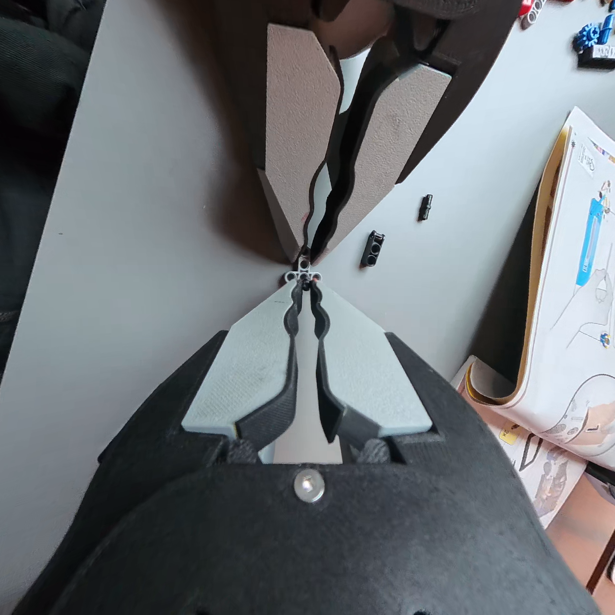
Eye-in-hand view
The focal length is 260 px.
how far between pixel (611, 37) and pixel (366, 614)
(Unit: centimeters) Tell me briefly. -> The 3D distance between pixel (611, 37) and pixel (366, 614) comes to 35.4 centimetres.
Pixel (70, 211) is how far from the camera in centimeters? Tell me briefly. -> Pixel (70, 211) lies at roughly 13.3 centimetres from the camera.
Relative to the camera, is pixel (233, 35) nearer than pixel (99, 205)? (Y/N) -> Y
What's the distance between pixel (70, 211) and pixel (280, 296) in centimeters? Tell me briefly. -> The actual distance between pixel (70, 211) and pixel (280, 296) is close to 12.0 centimetres.
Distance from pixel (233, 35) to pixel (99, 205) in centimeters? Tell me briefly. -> The distance separating pixel (99, 205) and pixel (233, 35) is roughly 11.1 centimetres.
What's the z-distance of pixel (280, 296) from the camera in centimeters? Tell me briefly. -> Pixel (280, 296) appears at a camera distance of 11.7 centimetres.
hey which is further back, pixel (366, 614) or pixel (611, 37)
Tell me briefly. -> Of pixel (366, 614) and pixel (611, 37), the more remote from the camera is pixel (611, 37).
